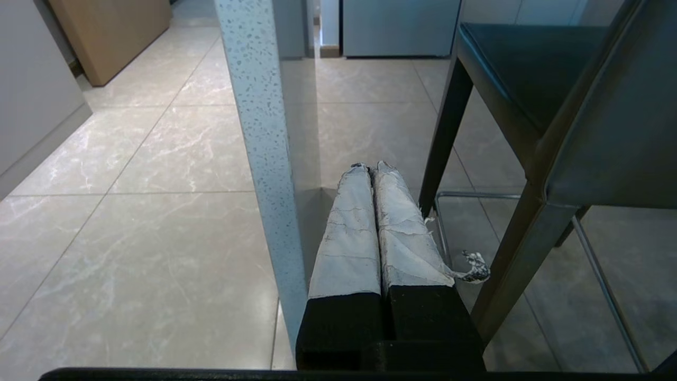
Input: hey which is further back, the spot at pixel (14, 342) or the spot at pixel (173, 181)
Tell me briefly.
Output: The spot at pixel (173, 181), I'd say.
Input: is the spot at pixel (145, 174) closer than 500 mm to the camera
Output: no
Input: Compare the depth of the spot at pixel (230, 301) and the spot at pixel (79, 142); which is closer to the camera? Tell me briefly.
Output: The spot at pixel (230, 301) sits closer.
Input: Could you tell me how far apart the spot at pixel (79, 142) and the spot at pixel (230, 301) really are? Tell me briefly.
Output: It comes to 994 mm.
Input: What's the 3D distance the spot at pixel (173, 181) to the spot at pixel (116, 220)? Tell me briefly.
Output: Somewhere around 210 mm.
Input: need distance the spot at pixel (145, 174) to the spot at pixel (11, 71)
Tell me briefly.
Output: Somewhere around 530 mm.
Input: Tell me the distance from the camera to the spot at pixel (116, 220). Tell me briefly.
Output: Estimated at 990 mm.
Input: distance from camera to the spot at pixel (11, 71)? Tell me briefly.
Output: It's about 1100 mm away.
